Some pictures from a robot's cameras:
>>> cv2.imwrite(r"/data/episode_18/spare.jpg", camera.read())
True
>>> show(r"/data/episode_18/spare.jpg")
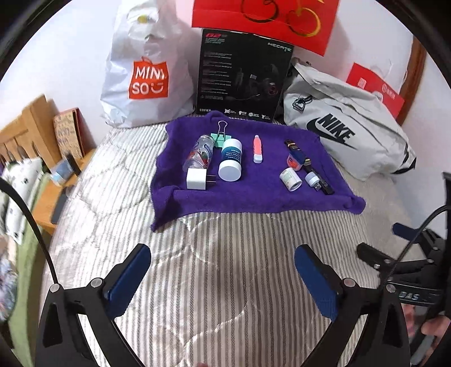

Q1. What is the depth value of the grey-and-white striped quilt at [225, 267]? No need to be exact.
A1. The grey-and-white striped quilt at [225, 267] sits about 207 millimetres away.

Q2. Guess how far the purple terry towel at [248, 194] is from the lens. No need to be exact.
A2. The purple terry towel at [248, 194] sits about 234 millimetres away.

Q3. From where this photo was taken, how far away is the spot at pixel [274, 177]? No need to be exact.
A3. Estimated at 305 millimetres.

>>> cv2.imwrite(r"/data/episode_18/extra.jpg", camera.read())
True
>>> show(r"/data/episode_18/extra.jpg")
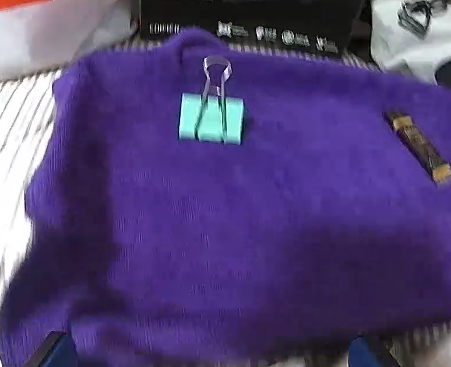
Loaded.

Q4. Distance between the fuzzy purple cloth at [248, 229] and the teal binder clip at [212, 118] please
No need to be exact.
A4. Somewhere around 82 millimetres.

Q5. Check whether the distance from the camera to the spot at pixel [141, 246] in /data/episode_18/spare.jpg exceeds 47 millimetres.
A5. yep

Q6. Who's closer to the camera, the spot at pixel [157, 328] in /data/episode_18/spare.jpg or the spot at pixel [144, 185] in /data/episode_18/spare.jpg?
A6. The spot at pixel [157, 328] in /data/episode_18/spare.jpg is the nearer one.

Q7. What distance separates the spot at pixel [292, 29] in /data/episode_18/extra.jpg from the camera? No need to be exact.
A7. Roughly 331 millimetres from the viewpoint.

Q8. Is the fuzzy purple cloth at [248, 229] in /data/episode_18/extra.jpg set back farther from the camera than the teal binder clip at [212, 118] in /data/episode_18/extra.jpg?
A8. nope

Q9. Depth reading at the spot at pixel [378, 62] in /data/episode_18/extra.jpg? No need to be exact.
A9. The spot at pixel [378, 62] in /data/episode_18/extra.jpg sits about 354 millimetres away.

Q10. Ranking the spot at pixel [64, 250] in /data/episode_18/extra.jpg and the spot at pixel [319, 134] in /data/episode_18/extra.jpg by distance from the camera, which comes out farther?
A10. That would be the spot at pixel [319, 134] in /data/episode_18/extra.jpg.

